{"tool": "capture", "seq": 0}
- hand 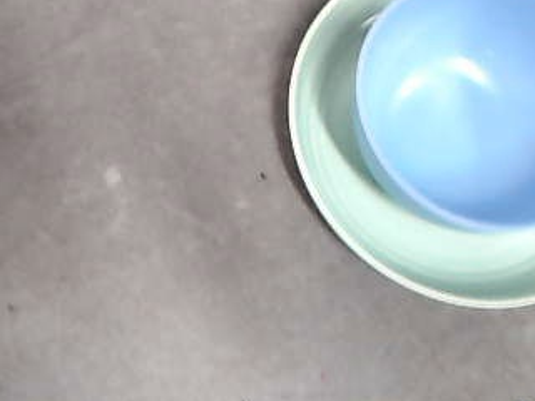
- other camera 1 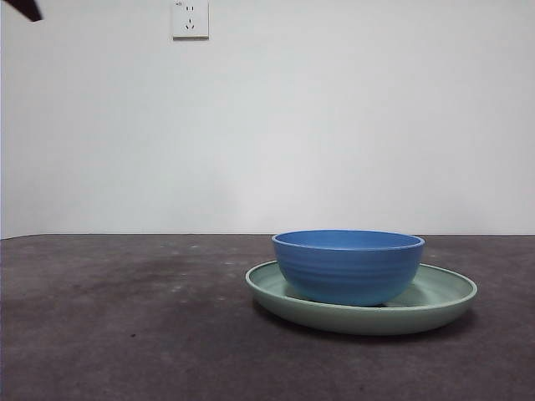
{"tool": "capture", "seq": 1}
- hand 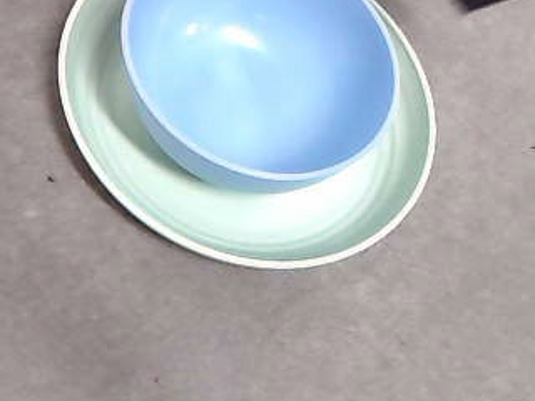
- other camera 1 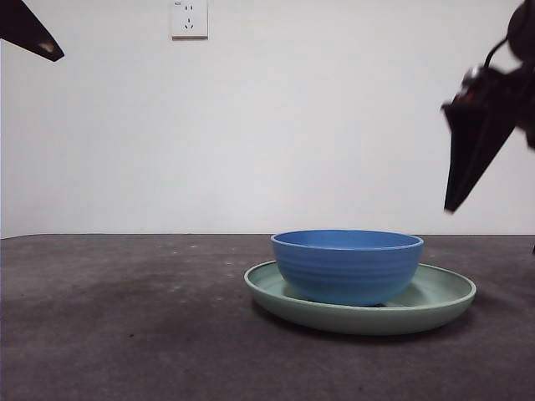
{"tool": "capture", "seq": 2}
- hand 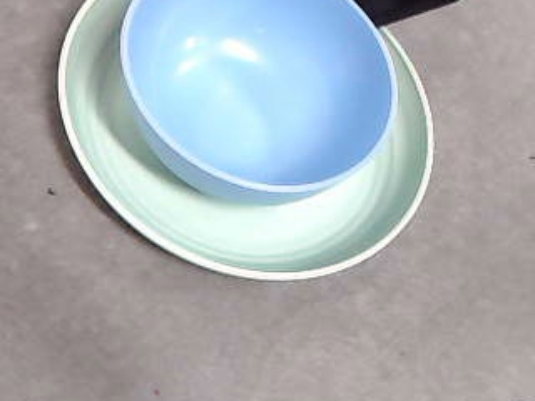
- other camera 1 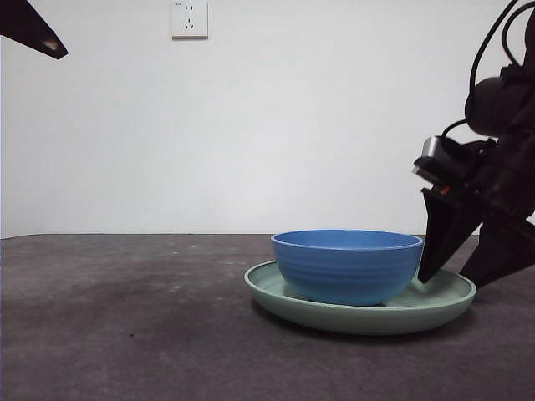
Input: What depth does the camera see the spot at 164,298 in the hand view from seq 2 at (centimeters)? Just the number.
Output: 35.8
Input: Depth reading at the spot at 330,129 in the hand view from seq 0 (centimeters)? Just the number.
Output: 42.0
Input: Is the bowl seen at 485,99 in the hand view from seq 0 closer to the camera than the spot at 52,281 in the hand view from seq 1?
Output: Nope
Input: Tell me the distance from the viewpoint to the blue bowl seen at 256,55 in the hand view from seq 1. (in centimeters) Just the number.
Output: 42.2
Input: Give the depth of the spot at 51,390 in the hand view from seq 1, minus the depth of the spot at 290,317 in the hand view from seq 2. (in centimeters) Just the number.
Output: -5.5
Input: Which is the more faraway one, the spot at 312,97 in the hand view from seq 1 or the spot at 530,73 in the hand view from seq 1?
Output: spot at 530,73 in the hand view from seq 1
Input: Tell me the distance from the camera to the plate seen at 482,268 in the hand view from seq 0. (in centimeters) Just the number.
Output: 40.9
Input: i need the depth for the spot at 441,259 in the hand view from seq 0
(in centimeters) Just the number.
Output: 40.6
